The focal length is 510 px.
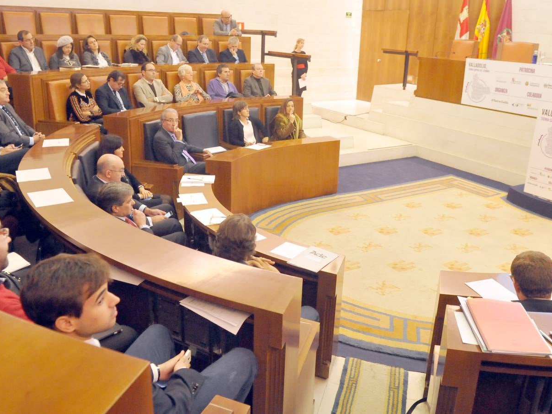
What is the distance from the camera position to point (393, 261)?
169 inches

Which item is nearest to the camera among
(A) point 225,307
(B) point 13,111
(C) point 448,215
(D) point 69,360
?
(D) point 69,360

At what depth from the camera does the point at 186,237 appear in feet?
11.5

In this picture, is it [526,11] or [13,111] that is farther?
[526,11]

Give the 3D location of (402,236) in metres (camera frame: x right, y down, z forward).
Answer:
(1.17, 0.27, 4.81)

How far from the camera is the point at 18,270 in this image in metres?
2.30

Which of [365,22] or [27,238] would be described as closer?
[27,238]

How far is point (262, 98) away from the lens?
6162mm

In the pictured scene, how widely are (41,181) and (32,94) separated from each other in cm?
226

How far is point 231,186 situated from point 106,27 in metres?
4.47

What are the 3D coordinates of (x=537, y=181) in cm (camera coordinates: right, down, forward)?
(283, -28, 565)

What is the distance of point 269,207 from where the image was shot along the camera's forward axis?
5407 mm

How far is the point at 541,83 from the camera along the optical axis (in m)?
6.25

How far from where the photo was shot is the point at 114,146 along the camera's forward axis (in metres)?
3.81

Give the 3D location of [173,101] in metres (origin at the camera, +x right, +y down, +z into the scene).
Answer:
(-1.23, -1.26, 6.11)

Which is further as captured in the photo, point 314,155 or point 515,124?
point 515,124

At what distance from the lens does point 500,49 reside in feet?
26.7

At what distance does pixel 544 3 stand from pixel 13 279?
357 inches

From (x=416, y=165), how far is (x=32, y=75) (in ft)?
16.6

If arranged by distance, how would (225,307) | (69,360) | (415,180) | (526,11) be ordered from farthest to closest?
(526,11) > (415,180) > (225,307) > (69,360)

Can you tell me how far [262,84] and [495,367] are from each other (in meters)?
5.62

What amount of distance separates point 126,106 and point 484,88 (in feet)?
15.4

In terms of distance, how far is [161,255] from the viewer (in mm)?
1874
